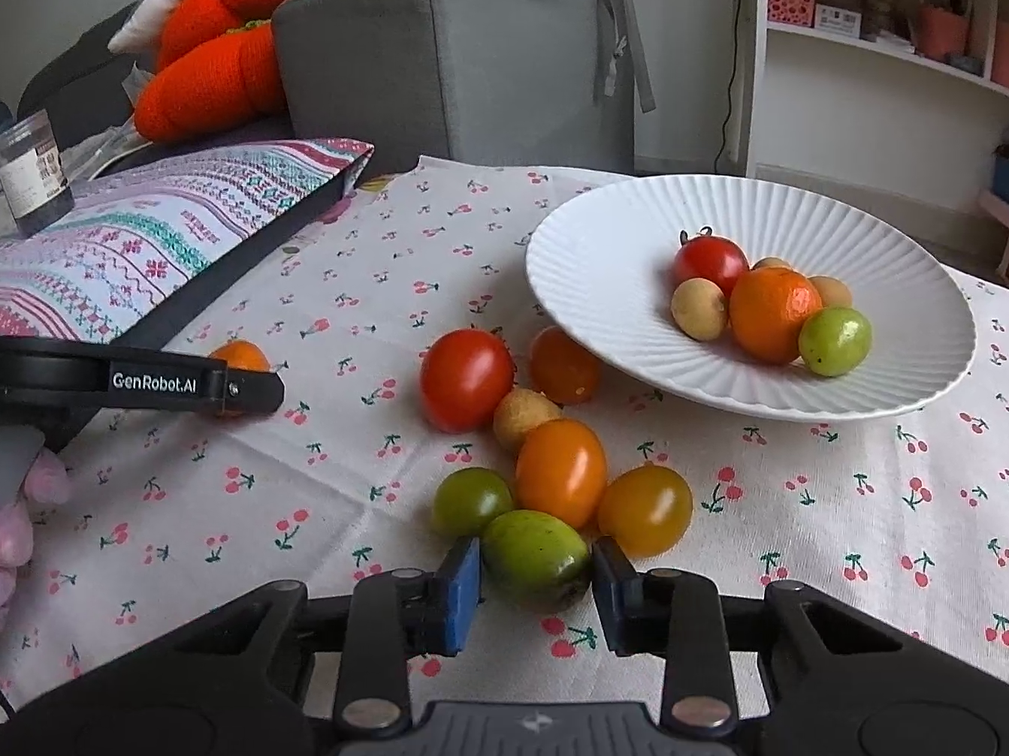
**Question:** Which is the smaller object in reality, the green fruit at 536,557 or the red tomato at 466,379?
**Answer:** The green fruit

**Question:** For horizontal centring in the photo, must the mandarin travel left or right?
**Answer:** Left

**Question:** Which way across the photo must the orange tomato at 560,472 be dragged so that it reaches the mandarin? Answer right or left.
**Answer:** Right

